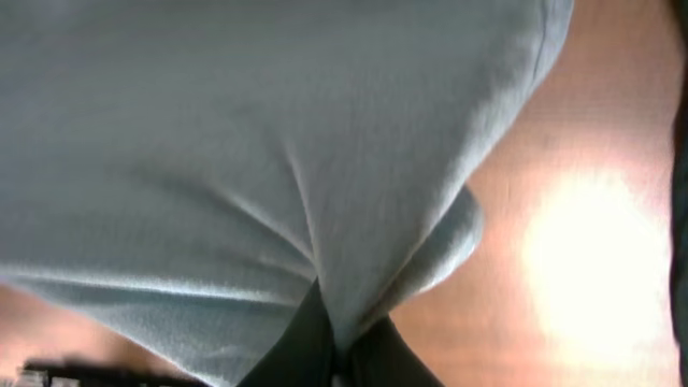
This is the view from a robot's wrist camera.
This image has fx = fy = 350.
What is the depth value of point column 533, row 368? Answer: approx. 35.3 centimeters
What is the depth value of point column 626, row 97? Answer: approx. 22.9 centimeters
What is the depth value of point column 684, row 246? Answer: approx. 25.9 centimeters
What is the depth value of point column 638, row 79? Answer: approx. 22.3 centimeters
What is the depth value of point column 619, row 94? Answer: approx. 23.0 centimeters
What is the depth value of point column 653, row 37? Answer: approx. 21.2 centimeters
